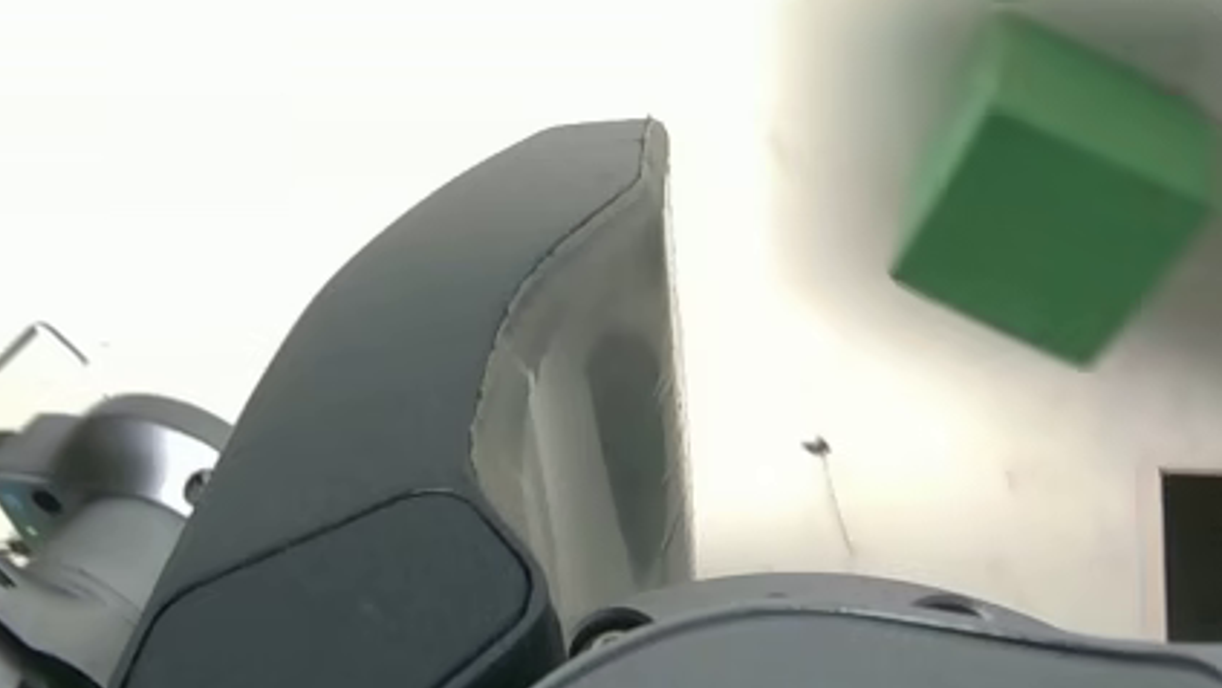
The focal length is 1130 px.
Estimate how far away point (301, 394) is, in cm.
8.4
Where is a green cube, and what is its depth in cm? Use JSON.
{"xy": [1070, 177], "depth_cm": 18.3}
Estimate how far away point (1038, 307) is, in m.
0.197
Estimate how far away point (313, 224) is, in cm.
30.0
